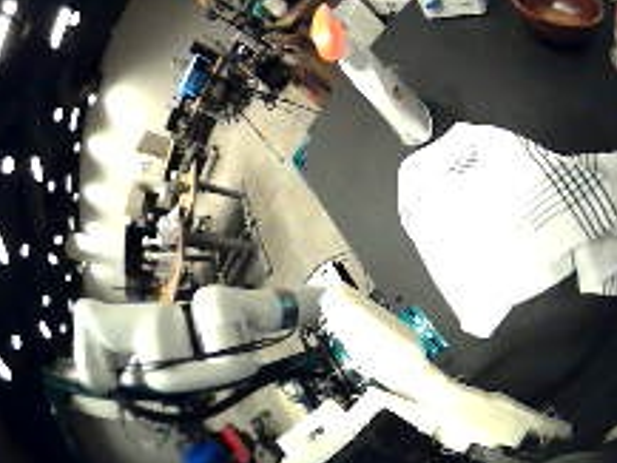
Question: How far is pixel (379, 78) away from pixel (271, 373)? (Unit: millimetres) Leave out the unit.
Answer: 801

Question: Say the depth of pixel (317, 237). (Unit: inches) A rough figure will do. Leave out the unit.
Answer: 64

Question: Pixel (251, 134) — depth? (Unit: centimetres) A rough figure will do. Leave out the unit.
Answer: 295

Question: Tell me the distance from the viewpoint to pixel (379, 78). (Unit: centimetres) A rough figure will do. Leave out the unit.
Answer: 22

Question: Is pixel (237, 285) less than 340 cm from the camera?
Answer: yes

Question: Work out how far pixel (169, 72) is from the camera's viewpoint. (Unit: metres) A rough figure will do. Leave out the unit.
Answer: 3.70

